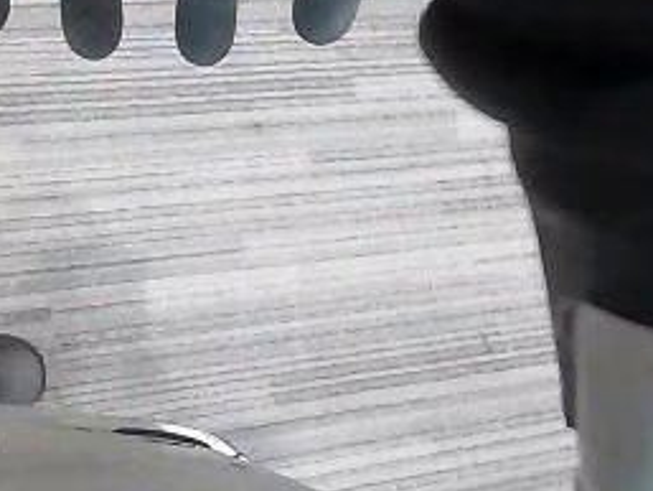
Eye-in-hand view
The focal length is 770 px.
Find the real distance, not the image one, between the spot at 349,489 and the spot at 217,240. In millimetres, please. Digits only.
242
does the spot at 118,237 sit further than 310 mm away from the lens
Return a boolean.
True
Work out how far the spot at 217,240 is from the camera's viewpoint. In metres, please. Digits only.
0.621
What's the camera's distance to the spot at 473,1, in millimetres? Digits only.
66
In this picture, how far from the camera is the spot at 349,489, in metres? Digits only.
0.674
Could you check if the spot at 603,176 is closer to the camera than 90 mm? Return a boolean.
True
